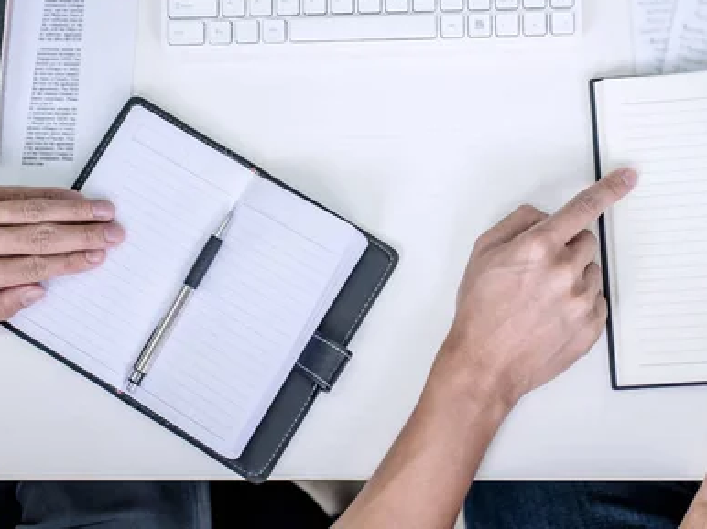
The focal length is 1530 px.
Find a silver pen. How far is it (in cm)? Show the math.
Position in the image: (176, 308)
Edges: (127, 390), (231, 211)
Apparent span = √((231 - 127)² + (390 - 211)²) = 207 px
Actual span ≈ 13.9 cm
Depth = focal length × actual span / apparent span = 1530 × 13.9 / 207 = 102.7 cm
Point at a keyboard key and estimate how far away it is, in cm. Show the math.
Position in the image: (363, 30)
Edges: (290, 32), (435, 26)
Apparent span = √((435 - 290)² + (32 - 26)²) = 145 px
Actual span ≈ 9.9 cm
Depth = focal length × actual span / apparent span = 1530 × 9.9 / 145 = 104.5 cm
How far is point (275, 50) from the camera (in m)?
1.06
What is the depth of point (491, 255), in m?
1.03
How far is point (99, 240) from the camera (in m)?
1.03
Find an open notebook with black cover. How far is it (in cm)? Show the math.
Position in the image: (235, 308)
Edges: (99, 147), (304, 414)
Apparent span = √((304 - 99)² + (414 - 147)²) = 337 px
Actual span ≈ 22.7 cm
Depth = focal length × actual span / apparent span = 1530 × 22.7 / 337 = 103.1 cm
